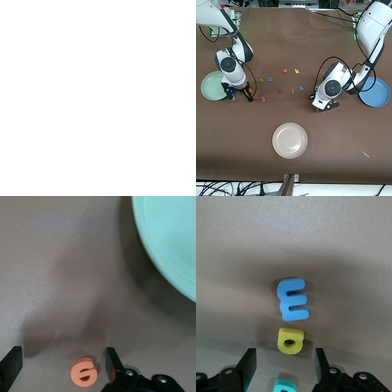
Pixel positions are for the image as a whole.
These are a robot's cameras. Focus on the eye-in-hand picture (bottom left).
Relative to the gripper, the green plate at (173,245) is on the right.
